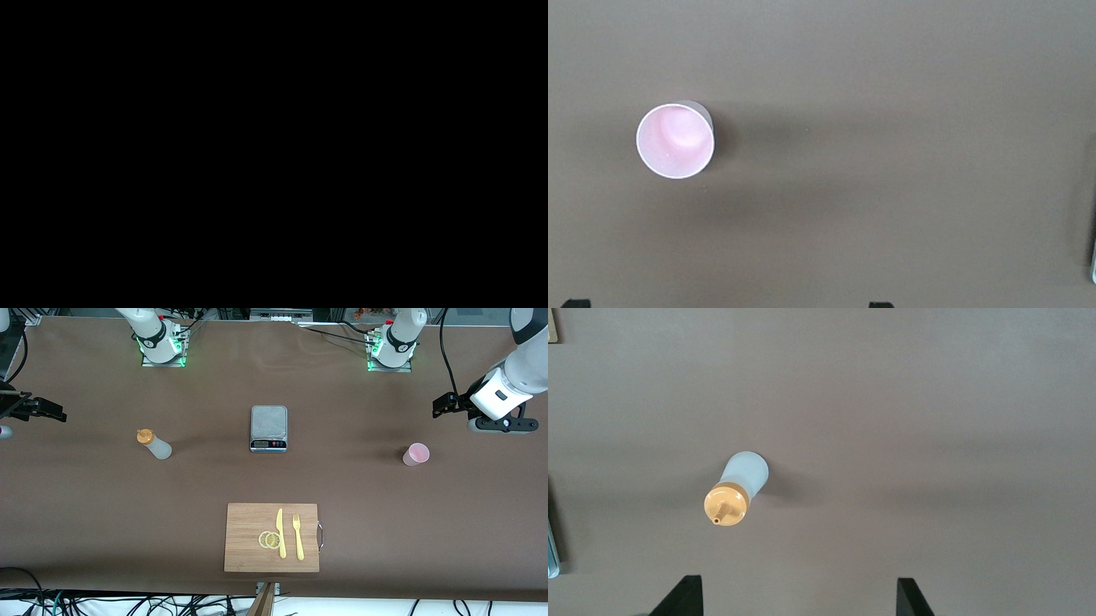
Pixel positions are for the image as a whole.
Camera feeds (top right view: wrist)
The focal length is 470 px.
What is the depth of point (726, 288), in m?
0.59
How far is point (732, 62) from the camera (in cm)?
52.0
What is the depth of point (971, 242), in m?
0.58
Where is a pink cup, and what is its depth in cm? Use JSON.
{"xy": [675, 142], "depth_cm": 53.1}
